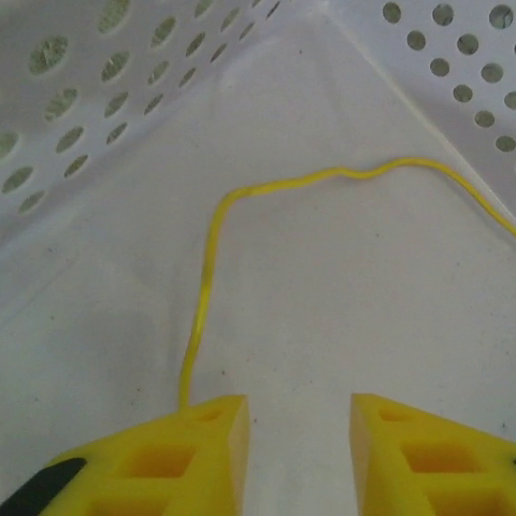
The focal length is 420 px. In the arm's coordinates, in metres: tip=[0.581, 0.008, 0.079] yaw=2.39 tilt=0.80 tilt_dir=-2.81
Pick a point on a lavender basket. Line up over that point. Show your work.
Lavender basket: pixel (72, 106)
Spot straight below the gripper: (232, 400)
Error right in the image ≈ -0.052 m
Error up in the image ≈ 0.064 m
Image right, in the arm's axes = (cos(yaw), sin(yaw)) = (cos(2.39), sin(2.39)) = (-0.731, 0.683)
Image up, in the arm's axes = (-sin(yaw), cos(yaw)) = (-0.683, -0.731)
Move = error right × image right + error up × image up = -0.052 × (-0.731, 0.683) + 0.064 × (-0.683, -0.731) = (-0.006, -0.082) m
New position = tip + move = (0.581, 0.008) + (-0.006, -0.082) = (0.575, -0.074) m
Length of the move = √((-0.006)² + (-0.082)²) = 0.082 m
Already lined up (within 0.02 m)? 0.082 ≥ 0.02, so no
